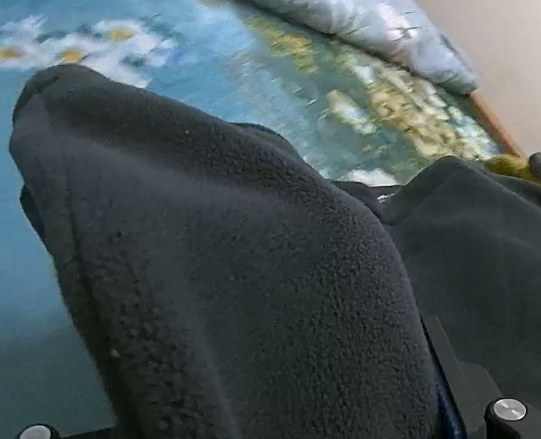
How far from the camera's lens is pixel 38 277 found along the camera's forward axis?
0.24 metres

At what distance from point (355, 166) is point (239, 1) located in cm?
34.7

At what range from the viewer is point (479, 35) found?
2.15 meters

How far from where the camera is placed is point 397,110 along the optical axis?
726 millimetres

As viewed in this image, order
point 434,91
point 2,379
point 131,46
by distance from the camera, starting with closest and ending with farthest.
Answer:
point 2,379 → point 131,46 → point 434,91

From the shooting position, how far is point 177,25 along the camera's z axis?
49.8 cm

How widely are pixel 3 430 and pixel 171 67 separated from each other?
0.38 metres

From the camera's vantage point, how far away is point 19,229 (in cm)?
24.8

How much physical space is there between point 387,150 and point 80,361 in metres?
0.50

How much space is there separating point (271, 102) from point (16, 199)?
1.078 feet

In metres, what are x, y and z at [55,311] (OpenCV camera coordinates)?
(-0.128, 0.054, 0.233)

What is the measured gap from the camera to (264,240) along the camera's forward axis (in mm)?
95

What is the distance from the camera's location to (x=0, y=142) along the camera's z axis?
0.27 m

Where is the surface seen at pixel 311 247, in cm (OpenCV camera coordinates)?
(0.9, 0.6, 9.6)

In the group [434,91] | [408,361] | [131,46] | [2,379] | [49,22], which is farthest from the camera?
[434,91]

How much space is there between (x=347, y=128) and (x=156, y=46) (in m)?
0.27

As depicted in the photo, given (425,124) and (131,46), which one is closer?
(131,46)

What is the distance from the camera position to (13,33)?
0.34 m

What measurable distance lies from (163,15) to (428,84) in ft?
2.35

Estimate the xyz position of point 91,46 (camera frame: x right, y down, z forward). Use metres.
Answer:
(-0.184, -0.168, 0.391)

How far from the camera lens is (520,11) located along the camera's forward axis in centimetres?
194.4

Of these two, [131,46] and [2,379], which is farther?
[131,46]

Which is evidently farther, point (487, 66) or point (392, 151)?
point (487, 66)
